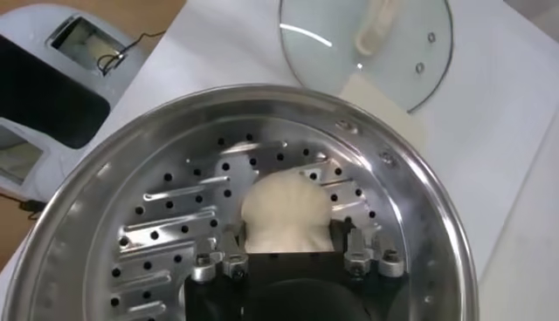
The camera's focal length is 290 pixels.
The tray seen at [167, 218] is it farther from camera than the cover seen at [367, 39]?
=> No
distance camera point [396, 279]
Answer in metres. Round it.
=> 0.15 m
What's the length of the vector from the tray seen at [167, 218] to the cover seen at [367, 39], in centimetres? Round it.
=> 38 cm
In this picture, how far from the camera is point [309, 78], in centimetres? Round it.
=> 43 cm
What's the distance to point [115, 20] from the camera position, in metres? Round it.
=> 1.00 m
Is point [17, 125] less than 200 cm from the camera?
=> Yes
